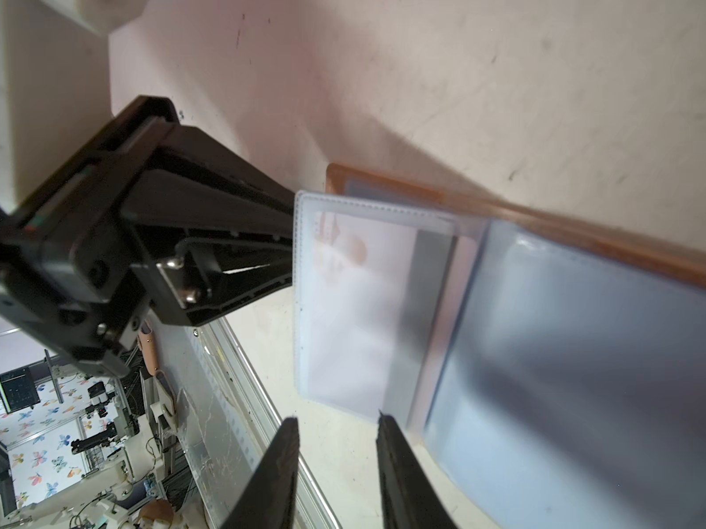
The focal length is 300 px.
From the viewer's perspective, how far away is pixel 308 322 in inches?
5.10

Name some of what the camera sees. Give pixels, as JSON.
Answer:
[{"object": "white credit card", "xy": [351, 297]}]

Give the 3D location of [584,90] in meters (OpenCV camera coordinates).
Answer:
(0.055, -0.038, 0.072)

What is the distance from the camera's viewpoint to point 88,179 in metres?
0.092

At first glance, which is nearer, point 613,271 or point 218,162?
point 613,271

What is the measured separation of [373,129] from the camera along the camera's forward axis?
115 millimetres

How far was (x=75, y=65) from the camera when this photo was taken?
0.289ft

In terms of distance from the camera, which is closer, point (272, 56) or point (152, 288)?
point (152, 288)

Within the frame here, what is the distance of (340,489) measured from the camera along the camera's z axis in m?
0.208

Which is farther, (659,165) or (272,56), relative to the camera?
(272,56)

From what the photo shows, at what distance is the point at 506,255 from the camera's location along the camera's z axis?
91mm

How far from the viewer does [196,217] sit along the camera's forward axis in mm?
99

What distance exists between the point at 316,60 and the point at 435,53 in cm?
5.8

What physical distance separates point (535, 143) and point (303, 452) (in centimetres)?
24.6

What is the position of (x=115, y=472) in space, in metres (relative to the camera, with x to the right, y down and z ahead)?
(-0.642, 0.525, 0.769)

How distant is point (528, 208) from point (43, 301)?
0.147 meters

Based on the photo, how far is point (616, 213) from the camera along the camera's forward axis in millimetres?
75

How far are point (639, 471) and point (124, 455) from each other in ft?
3.582
